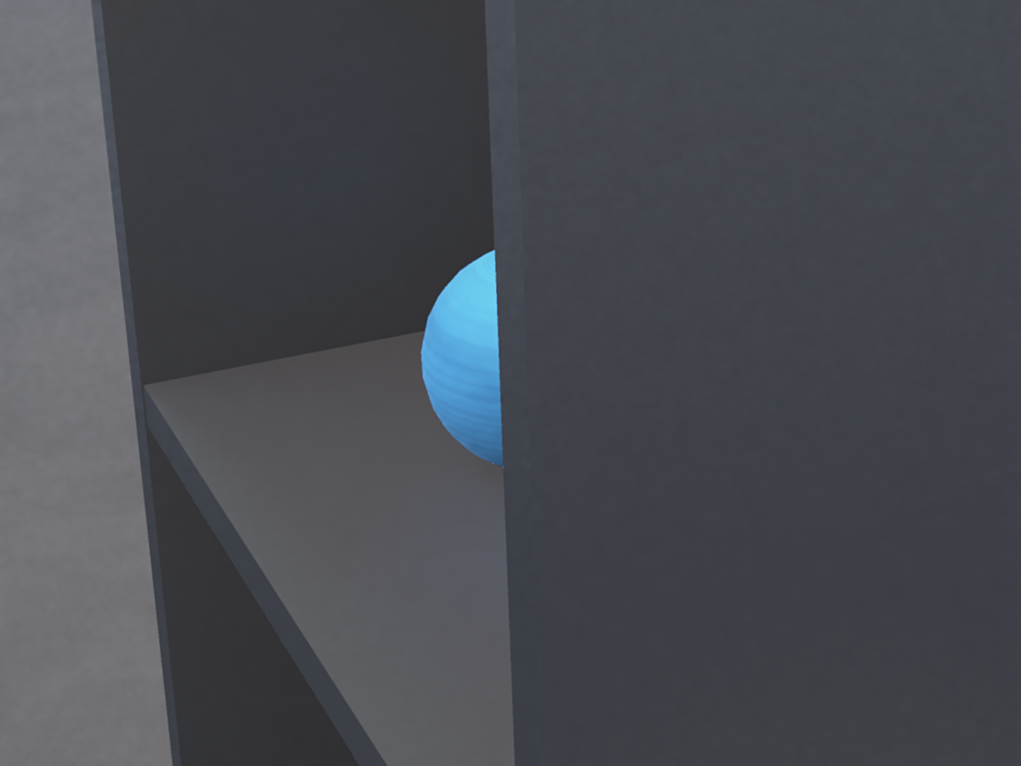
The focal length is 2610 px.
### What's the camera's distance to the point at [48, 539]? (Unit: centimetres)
~112.7 centimeters

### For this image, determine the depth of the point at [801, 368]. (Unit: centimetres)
~42.1 centimeters

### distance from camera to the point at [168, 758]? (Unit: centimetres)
~97.0 centimeters

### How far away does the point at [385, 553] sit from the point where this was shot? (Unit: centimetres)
~61.0 centimeters

